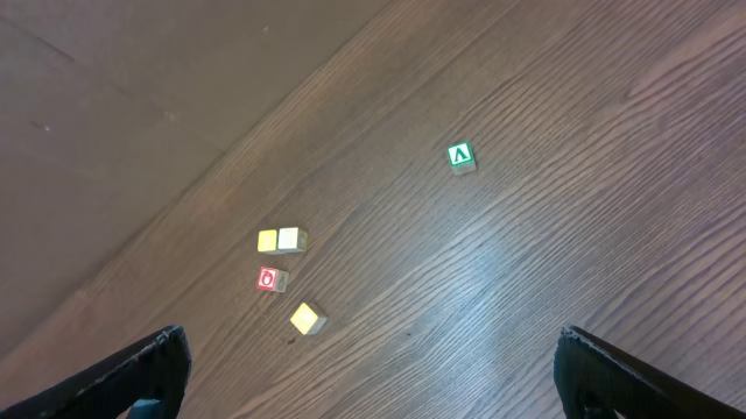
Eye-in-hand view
Give me the width of the yellow cube @ (309,319), please. Give it in centimetres. Round it.
approximately 4 centimeters
What's the camera depth reading for the leaf-marked block @ (462,161) in centimetres? Round it.
approximately 47 centimeters
How far apart are the yellow cube @ (309,319) and the leaf-marked block @ (462,161) in real space, point to point in centimetres? Round it.
approximately 28 centimeters
